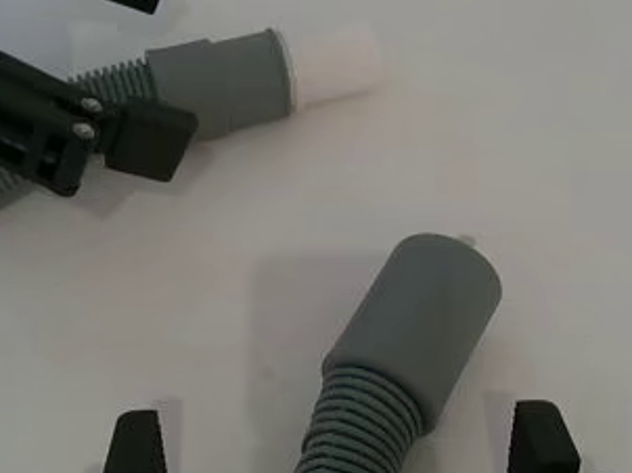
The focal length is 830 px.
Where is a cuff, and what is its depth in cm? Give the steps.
Pixel: (438, 310)
Edges: (367, 293), (474, 351)
Span in pixels = √((474 − 367)² + (351 − 293)²) = 122 px
Physical span ≈ 2.6 cm
Depth = focal length × physical span / span in pixels = 830 × 2.6 / 122 = 17.7 cm
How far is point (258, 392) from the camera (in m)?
0.204
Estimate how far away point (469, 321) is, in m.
0.180
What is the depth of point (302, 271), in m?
0.221
